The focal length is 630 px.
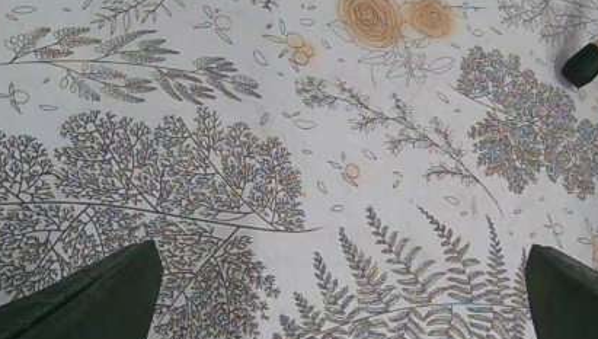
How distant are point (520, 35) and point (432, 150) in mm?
115

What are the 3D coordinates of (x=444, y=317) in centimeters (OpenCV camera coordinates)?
(7.1, 7.3, 30.0)

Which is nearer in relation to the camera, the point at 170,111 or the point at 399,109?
the point at 170,111

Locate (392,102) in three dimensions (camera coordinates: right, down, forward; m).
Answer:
(0.050, -0.035, 0.330)

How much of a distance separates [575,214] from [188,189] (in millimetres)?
226

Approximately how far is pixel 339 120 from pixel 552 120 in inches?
5.77

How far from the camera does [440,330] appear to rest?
297mm

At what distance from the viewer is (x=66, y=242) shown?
24.8 centimetres

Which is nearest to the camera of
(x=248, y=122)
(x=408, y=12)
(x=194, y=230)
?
(x=194, y=230)

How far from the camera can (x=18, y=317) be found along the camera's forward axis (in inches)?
3.91

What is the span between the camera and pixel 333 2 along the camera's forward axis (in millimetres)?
336

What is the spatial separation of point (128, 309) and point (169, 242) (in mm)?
131

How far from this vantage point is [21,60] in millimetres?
264

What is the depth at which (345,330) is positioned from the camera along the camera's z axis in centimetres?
27.9

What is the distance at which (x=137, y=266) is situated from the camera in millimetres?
139

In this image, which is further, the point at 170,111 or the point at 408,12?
the point at 408,12

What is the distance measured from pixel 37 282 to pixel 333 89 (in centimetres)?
16.2

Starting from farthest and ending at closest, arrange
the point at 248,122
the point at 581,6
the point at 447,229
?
the point at 581,6
the point at 447,229
the point at 248,122

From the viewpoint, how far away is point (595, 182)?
1.214 ft

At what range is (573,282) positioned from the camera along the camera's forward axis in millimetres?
115

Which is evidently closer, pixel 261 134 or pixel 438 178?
pixel 261 134

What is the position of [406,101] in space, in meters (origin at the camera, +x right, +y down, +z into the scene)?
(0.058, -0.037, 0.333)

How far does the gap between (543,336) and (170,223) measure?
17.0 cm
